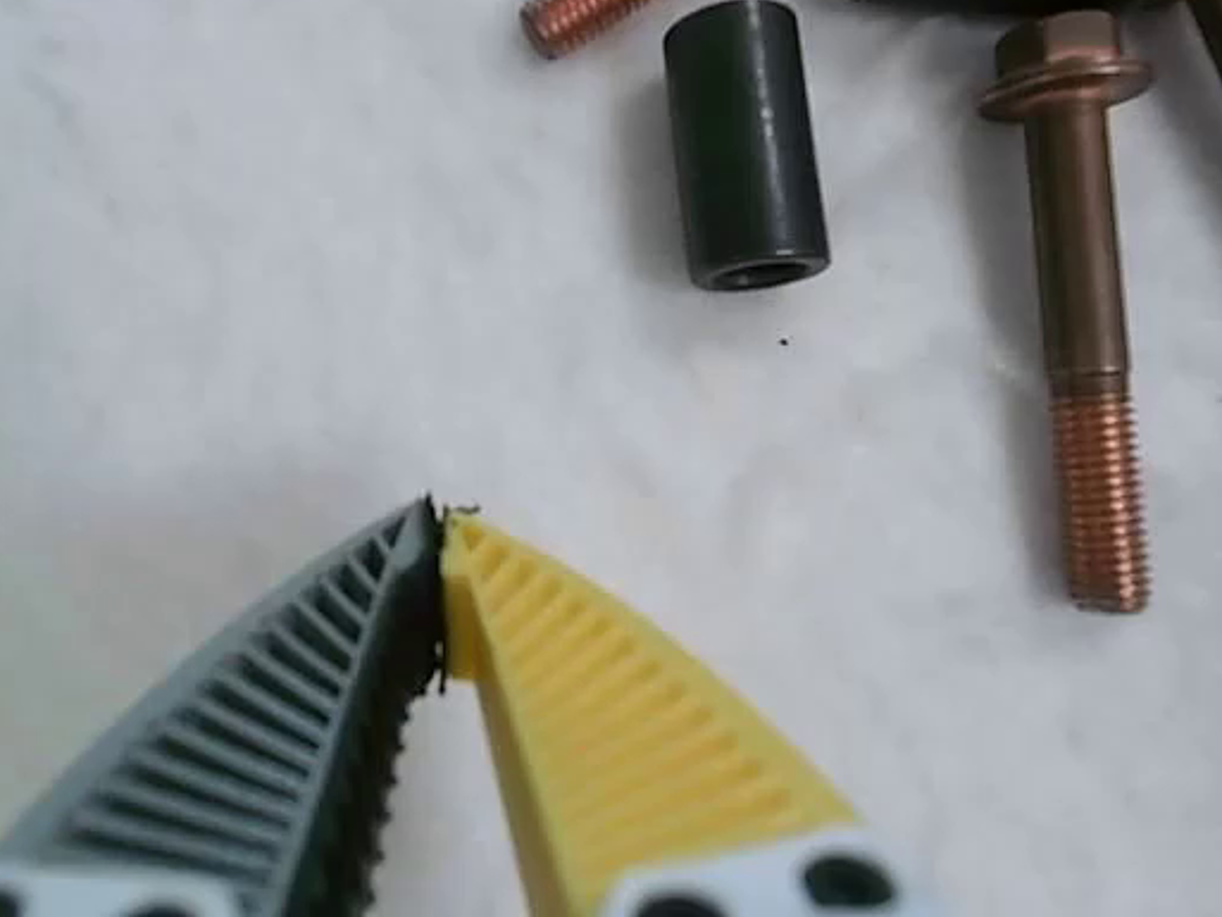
> How much jaw opening does the loose sleeve require? (Unit: millimeters)
approx. 18mm
> Compute the real length of the loose sleeve. (Unit: millimeters)
approx. 37mm
> Camera-to-bolt range? (Unit: millimeters)
approx. 137mm
